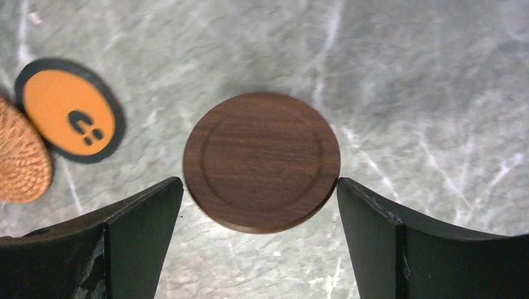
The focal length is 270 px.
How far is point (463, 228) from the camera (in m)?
0.076
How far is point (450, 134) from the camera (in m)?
0.172
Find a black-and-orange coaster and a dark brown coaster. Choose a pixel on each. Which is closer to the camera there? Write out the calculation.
Black-and-orange coaster: pixel (67, 101), depth ≈ 20.5 cm
Dark brown coaster: pixel (261, 152), depth ≈ 14.2 cm
Compare the depths: 14.2 < 20.5
Closer to the camera: dark brown coaster
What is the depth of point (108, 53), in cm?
18.8
